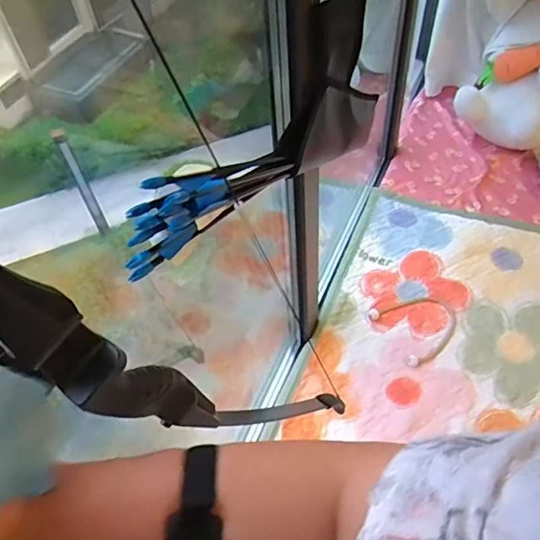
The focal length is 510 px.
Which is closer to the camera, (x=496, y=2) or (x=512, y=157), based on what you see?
(x=496, y=2)

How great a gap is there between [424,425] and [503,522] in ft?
2.988

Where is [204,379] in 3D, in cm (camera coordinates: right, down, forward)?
(-14.7, 24.8, 114.9)

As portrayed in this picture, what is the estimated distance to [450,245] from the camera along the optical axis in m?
1.425

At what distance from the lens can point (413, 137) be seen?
1.704 meters

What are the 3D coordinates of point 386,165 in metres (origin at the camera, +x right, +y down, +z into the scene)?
(0.379, -0.336, 1.636)

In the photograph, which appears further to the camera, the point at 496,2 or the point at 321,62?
the point at 496,2

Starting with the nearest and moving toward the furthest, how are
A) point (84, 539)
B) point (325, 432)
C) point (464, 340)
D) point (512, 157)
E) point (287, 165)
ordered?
point (84, 539) < point (287, 165) < point (325, 432) < point (464, 340) < point (512, 157)

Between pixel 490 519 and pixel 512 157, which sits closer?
pixel 490 519

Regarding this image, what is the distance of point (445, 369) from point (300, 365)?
0.342 meters

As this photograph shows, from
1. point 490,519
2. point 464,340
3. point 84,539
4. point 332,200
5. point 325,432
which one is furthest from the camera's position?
point 332,200

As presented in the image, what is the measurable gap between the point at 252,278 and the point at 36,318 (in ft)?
3.435

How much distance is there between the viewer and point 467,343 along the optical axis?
1217 millimetres

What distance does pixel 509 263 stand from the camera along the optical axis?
138.1cm

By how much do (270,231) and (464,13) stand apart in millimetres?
1167

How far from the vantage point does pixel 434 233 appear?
144.3 centimetres

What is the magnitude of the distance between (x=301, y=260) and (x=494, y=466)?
2.561 feet

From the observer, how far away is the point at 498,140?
1734mm

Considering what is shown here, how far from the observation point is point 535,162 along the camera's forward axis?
160.2 cm

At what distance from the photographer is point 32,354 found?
327 millimetres

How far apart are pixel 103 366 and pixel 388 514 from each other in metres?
0.235

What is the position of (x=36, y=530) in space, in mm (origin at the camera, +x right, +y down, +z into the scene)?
(-147, 164, 325)

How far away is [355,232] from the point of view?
1450mm
